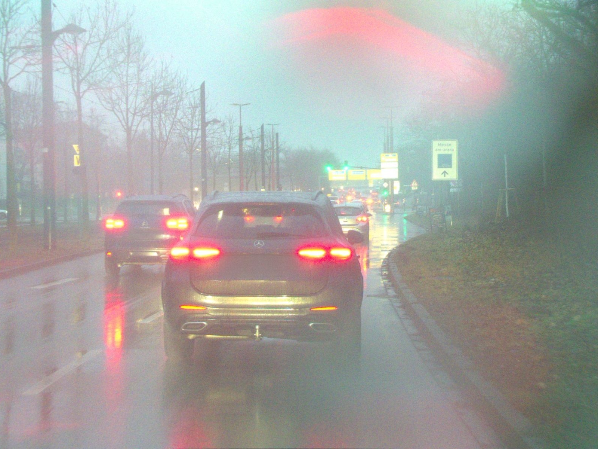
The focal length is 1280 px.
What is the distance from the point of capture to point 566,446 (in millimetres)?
7336

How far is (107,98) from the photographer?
4649 cm

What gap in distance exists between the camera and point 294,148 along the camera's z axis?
1101 cm

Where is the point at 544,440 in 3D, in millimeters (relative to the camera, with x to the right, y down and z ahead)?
(1460, 1273, 7643)

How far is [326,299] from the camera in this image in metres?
11.0

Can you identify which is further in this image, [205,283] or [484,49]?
[484,49]

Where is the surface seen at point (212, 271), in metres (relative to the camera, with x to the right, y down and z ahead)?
(-0.75, 0.40, 11.01)

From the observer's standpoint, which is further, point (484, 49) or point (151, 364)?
point (484, 49)

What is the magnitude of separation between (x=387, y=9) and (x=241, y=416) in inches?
1746

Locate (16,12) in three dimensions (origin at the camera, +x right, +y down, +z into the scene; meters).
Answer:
(-6.87, -5.13, 31.01)

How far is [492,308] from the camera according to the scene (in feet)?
55.5

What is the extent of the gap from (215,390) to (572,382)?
119 inches

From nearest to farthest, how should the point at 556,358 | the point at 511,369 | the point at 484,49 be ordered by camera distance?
the point at 511,369
the point at 556,358
the point at 484,49

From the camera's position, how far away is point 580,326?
1388 centimetres

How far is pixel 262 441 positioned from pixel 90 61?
3701cm

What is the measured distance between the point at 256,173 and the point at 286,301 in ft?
3.68

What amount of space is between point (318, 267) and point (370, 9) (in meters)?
43.9

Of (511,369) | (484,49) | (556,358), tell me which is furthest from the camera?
(484,49)

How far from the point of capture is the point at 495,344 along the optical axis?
42.6 ft

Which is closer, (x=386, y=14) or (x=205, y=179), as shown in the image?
(x=205, y=179)

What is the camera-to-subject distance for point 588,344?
12.1 meters

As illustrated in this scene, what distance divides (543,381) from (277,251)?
2537 millimetres

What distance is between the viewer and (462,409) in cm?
962
